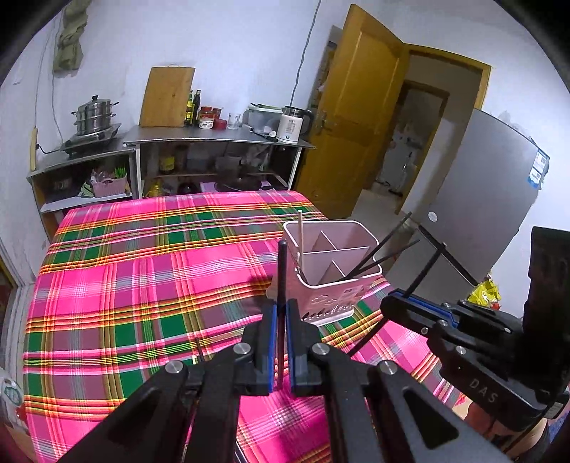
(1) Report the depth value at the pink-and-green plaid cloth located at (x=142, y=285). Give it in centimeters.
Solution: 31.5
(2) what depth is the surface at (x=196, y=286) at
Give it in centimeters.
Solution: 34.7
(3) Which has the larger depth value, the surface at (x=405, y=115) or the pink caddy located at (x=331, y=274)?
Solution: surface at (x=405, y=115)
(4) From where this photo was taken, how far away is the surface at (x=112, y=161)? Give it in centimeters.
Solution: 86.4
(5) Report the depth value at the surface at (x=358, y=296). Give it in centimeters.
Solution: 34.2
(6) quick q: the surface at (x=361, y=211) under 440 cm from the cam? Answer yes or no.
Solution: yes
